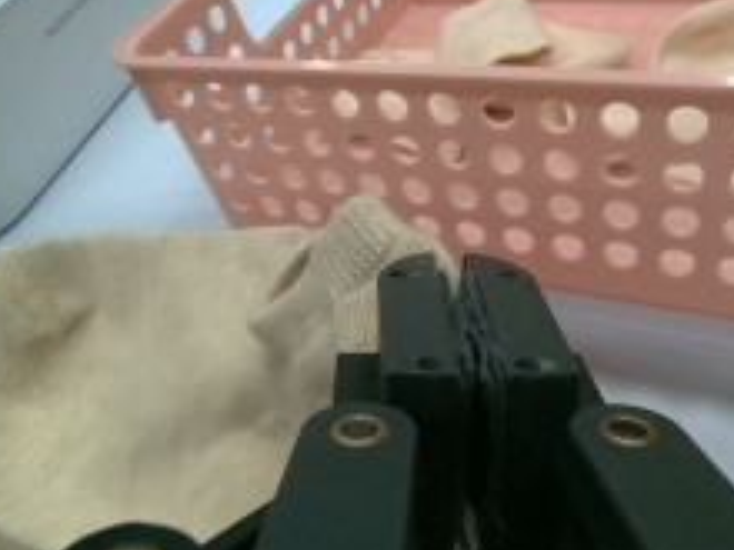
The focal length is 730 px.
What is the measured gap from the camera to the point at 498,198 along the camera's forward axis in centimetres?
20.3

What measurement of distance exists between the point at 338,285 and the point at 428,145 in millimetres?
61

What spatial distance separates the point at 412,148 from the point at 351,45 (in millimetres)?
156

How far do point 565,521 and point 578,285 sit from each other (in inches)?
5.77

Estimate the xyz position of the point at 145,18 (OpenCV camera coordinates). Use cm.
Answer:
(-7.4, -8.6, 24.6)

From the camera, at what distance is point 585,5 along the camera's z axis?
1.124 ft

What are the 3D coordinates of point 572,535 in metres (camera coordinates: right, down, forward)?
(0.022, 0.028, 0.077)

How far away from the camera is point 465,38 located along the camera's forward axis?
29.5cm

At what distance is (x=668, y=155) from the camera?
16.8 cm

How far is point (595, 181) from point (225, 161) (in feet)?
0.41

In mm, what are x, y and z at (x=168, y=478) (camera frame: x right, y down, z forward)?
(-49, 50, 180)

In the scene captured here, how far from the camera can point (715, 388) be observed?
0.19m

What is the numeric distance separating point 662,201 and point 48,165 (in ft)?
0.91

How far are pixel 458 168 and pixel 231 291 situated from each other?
0.07 meters

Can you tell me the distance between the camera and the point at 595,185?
0.18 m

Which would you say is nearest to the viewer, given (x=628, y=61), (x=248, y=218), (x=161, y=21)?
(x=161, y=21)

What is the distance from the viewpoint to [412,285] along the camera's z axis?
10.3 cm

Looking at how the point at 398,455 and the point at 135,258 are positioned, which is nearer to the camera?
the point at 398,455

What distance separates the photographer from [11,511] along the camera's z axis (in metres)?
0.17

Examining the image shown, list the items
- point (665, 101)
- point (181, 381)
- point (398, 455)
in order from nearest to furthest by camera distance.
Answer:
point (398, 455) → point (665, 101) → point (181, 381)

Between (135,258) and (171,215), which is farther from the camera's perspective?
(171,215)

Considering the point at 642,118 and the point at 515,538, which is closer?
the point at 515,538

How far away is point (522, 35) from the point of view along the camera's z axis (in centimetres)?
27.9
